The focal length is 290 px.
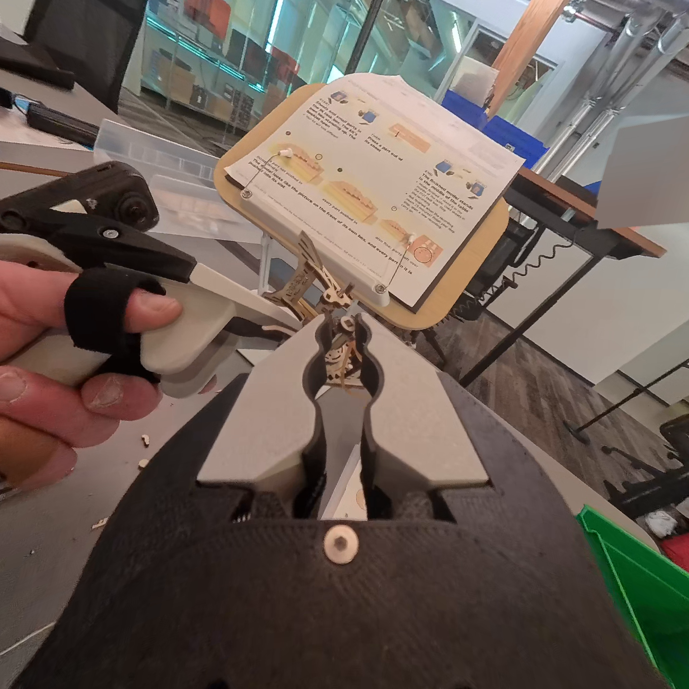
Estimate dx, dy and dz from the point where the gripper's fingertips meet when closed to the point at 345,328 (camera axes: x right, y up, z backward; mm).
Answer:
(0, -7, 2)

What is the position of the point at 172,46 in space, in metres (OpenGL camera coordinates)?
(-2.231, 3.856, -3.740)

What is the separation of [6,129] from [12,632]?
2.547ft

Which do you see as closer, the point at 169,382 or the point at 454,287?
the point at 169,382

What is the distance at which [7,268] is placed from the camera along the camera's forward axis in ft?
0.38

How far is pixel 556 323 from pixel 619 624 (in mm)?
4881

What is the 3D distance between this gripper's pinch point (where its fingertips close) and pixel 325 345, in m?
0.04

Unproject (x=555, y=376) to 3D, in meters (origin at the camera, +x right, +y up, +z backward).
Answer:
(2.681, -0.404, -3.676)

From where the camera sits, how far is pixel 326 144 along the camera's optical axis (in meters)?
0.38

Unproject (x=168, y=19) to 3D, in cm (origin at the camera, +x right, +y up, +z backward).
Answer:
(-219.4, 404.6, -360.3)

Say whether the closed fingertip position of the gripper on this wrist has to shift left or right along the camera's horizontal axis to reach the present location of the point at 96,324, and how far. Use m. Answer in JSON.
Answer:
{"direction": "left", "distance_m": 0.105}

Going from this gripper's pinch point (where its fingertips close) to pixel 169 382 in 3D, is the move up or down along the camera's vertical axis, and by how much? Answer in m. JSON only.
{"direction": "down", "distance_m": 0.036}

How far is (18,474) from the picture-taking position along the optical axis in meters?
0.12

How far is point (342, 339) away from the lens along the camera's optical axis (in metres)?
0.15

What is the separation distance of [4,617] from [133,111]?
4678 mm

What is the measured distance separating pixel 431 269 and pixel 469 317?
1593 millimetres

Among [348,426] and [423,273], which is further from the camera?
[348,426]

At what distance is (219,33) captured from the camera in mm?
3913

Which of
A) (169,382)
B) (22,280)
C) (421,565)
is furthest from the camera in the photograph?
(169,382)

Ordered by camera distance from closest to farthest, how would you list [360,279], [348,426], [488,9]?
[360,279] < [348,426] < [488,9]

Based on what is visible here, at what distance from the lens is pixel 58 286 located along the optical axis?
120 millimetres

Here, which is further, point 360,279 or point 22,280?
point 360,279

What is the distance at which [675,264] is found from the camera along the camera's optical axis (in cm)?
325.2

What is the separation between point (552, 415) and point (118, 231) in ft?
10.81

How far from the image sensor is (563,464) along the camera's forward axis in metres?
2.07

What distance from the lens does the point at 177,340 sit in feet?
0.46

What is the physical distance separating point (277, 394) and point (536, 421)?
9.411ft
